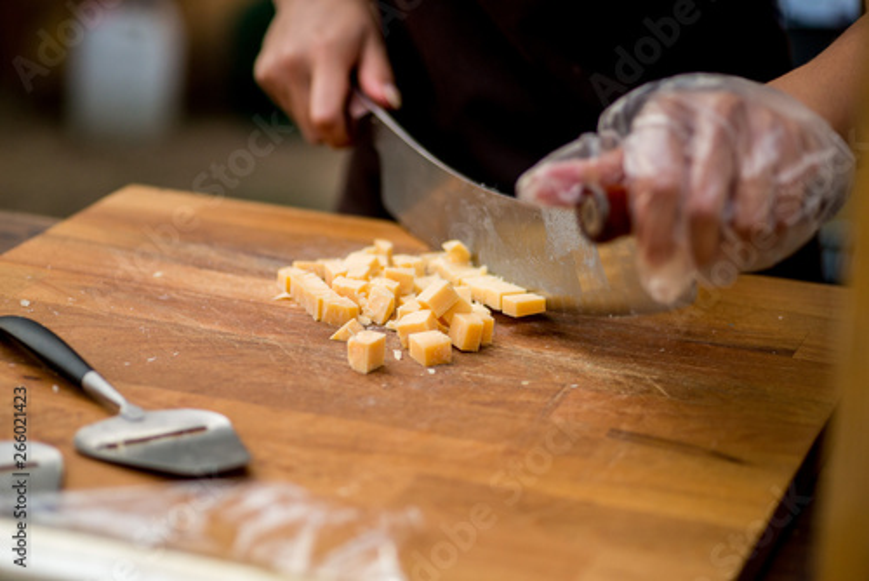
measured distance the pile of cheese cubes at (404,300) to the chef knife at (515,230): 0.071 m.
